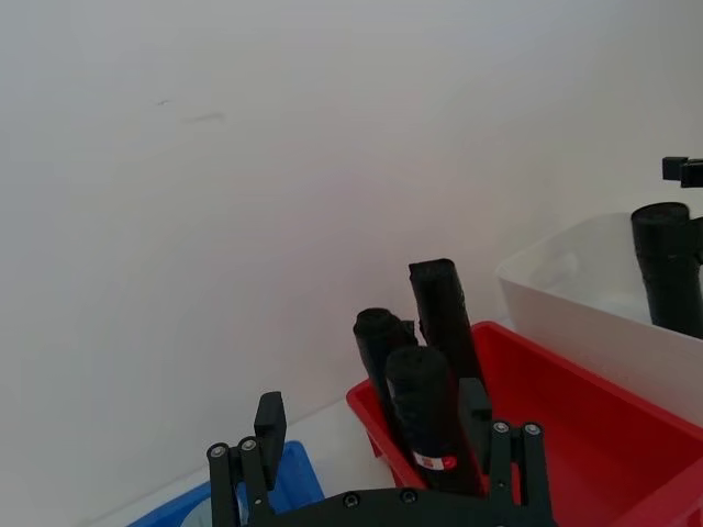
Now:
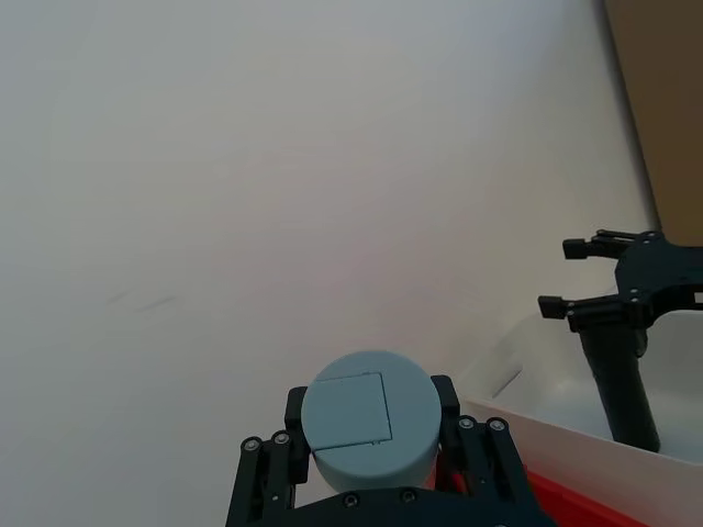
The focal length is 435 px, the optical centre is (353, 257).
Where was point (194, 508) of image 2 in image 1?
[219, 329]
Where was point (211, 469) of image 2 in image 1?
[239, 297]
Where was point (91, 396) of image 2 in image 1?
[134, 199]
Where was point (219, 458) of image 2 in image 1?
[247, 289]
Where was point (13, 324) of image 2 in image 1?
[67, 110]
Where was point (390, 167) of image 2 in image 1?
[473, 24]
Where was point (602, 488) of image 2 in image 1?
[632, 383]
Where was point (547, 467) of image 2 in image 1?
[577, 357]
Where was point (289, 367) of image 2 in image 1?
[328, 217]
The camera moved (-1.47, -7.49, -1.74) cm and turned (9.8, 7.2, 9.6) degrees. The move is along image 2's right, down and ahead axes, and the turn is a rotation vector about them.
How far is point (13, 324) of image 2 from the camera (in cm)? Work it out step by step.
In image 1: (67, 110)
Lens distortion: small
Corrected for the turn = (67, 110) rotated by (-9.8, -7.2, -9.6) degrees = (-23, 235)
Shift in y = 235 - 324 = -89 px
Pixels from centre = 235 - 257 = -22 px
Depth = (focal length * move down - pixels from centre * move ahead) / shift = (435 * (-7.49) - (-22) * (-1.74)) / (-89) = (-3258.15 - 38.28) / (-89) = -3296.43 / (-89) = 37.0 cm
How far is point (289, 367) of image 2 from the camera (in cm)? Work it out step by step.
In image 1: (328, 217)
Lens distortion: small
Corrected for the turn = (328, 217) rotated by (-9.8, -7.2, -9.6) degrees = (272, 301)
Shift in y = 301 - 367 = -66 px
Pixels from centre = 301 - 257 = 44 px
Depth = (focal length * move down - pixels from centre * move ahead) / shift = (435 * (-7.49) - 44 * (-1.74)) / (-66) = (-3258.15 - (-76.56)) / (-66) = -3181.59 / (-66) = 48.2 cm
